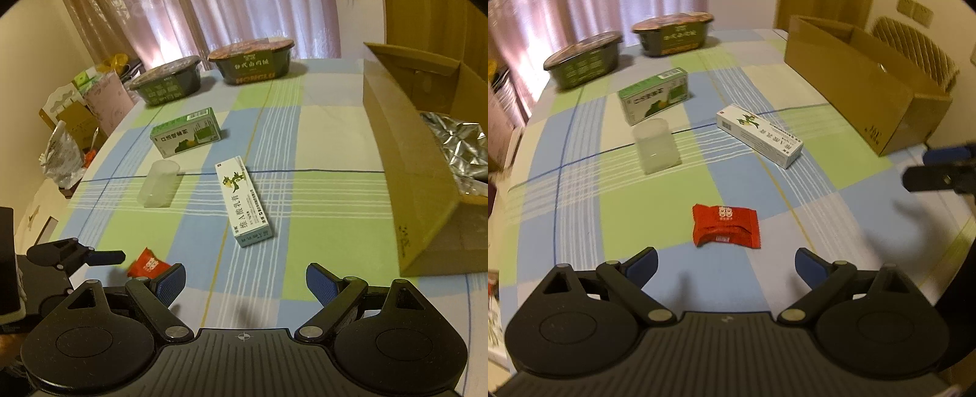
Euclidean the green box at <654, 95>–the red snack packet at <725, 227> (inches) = 9.4
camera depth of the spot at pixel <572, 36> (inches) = 34.6
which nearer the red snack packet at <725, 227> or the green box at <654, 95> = red snack packet
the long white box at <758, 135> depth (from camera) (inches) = 11.4
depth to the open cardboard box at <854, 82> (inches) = 12.1
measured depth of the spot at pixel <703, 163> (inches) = 11.6
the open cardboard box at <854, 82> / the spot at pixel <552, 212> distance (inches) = 20.0
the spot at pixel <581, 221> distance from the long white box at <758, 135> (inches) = 10.0
